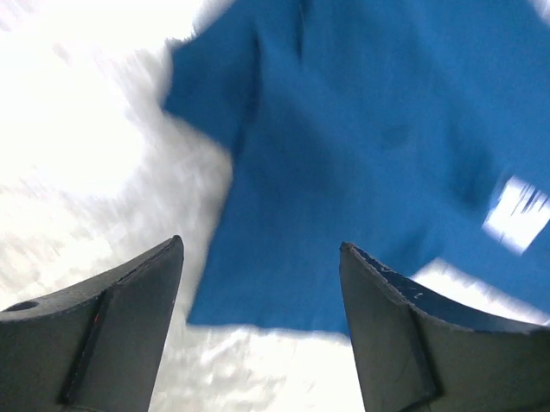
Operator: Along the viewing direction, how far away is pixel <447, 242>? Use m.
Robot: 0.296 m
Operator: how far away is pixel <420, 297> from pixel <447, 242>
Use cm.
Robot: 24.0 cm
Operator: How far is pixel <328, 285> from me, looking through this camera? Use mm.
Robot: 281 mm
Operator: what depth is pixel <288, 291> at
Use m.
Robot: 0.271 m
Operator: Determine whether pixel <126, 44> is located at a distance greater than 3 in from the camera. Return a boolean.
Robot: true
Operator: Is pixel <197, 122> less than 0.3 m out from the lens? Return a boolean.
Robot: true
